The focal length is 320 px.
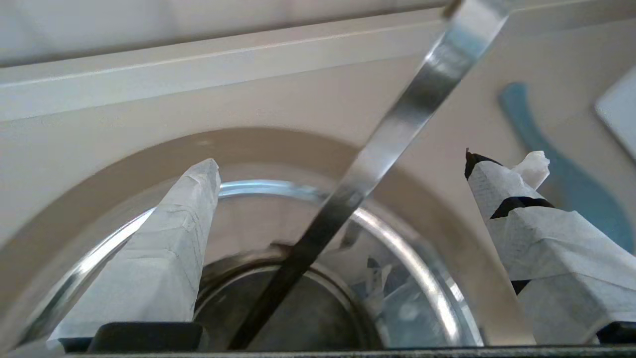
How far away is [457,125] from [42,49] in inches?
11.07

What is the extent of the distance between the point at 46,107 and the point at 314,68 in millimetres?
185

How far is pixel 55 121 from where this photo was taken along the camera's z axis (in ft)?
0.704

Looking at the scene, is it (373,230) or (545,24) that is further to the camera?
(545,24)

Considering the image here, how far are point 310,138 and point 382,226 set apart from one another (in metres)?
0.074

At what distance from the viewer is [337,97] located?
0.235 meters

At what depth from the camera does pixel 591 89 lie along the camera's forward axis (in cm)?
25.2

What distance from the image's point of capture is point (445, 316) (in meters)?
0.177

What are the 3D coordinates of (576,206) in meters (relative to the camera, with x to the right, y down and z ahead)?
(0.167, 0.017, 0.206)

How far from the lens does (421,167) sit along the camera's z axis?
0.217 metres

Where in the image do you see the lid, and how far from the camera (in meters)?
(248, 224), 0.187 meters

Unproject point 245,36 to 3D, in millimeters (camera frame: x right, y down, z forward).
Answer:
(-51, -99, 221)

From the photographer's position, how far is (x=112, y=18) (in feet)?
0.641

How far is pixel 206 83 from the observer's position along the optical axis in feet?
0.755

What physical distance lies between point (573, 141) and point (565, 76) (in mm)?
62

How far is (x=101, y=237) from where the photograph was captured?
0.180 meters

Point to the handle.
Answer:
(397,119)

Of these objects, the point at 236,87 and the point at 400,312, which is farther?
the point at 236,87
